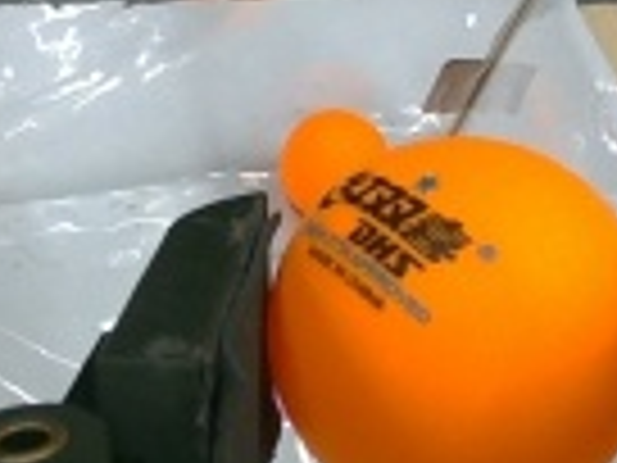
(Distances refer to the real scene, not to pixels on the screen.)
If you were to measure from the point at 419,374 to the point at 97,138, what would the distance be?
30.3cm

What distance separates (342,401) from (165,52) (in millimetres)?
327

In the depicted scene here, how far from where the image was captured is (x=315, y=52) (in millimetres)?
411

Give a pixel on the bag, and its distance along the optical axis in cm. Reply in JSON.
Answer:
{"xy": [97, 251], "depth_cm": 34.0}

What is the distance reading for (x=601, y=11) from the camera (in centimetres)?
49.2

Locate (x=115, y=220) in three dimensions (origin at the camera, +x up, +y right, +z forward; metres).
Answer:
(0.004, -0.066, 0.348)

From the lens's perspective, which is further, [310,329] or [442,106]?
[442,106]

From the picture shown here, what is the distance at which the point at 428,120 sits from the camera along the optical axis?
1.320 ft

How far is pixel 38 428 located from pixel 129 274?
0.896 feet

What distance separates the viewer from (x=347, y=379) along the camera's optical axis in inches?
2.99

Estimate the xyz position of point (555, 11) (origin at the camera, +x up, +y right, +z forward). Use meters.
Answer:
(0.106, 0.119, 0.464)

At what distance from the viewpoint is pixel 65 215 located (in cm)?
34.5

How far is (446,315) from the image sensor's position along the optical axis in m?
0.07

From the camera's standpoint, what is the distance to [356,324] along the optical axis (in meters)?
0.07

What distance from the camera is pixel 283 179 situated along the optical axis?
1.184 feet

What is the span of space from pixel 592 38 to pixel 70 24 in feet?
0.80

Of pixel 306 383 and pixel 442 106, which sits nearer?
pixel 306 383
